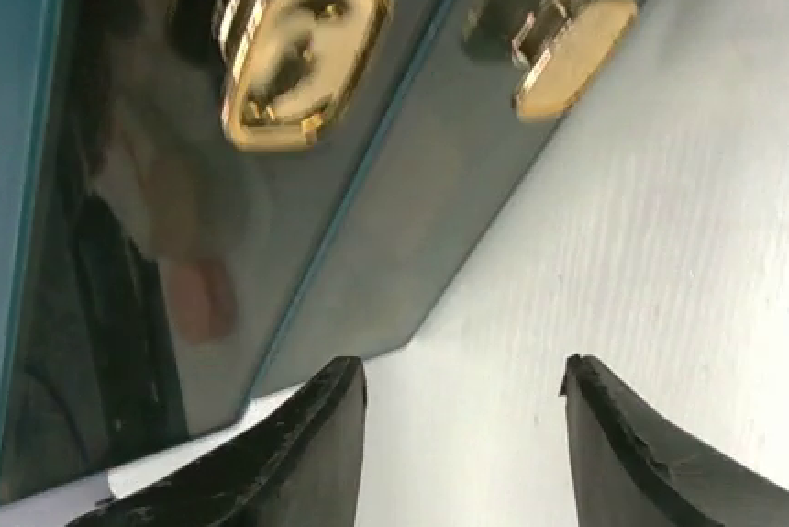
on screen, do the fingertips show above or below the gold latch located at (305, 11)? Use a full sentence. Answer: In the frame, the fingertips are below the gold latch located at (305, 11).
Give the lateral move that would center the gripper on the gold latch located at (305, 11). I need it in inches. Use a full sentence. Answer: The lateral shift required before the jaws line up with the gold latch located at (305, 11) is 1.1 inches left.
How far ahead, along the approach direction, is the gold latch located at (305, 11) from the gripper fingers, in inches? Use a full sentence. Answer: Depth-wise, along the approach, the gold latch located at (305, 11) lies in front of the fingers by 1.6 inches.
